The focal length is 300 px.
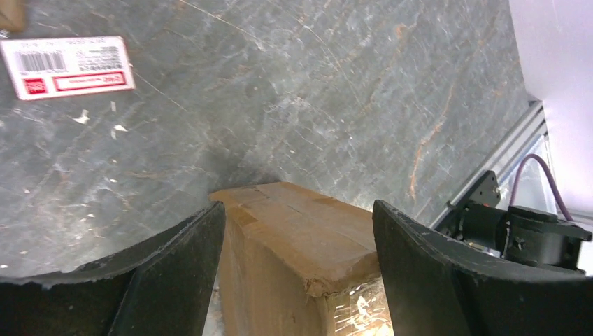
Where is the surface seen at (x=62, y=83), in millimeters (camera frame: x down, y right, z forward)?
(-59, -164, 206)

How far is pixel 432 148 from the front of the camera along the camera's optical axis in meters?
0.439

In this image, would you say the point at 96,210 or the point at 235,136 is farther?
the point at 235,136

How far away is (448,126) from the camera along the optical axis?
0.452 m

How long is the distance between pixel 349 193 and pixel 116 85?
26.2 centimetres

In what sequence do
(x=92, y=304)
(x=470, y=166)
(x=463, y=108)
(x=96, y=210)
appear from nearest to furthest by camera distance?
(x=92, y=304) → (x=96, y=210) → (x=463, y=108) → (x=470, y=166)

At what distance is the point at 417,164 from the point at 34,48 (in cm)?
41.4

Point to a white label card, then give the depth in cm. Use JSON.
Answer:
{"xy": [66, 66], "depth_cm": 20.6}

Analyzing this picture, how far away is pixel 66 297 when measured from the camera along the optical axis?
0.049 m

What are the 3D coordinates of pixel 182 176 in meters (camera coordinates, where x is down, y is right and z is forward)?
(0.006, -0.106, 0.268)

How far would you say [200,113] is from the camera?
269 mm

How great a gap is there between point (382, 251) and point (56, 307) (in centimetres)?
10.9

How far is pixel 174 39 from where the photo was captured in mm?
251

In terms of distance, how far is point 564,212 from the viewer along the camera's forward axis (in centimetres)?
41.9

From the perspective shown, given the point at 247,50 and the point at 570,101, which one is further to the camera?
the point at 570,101

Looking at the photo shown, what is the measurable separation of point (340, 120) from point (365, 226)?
18.9 cm

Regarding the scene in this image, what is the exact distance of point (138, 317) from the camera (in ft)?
0.227

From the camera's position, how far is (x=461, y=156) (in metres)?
0.478
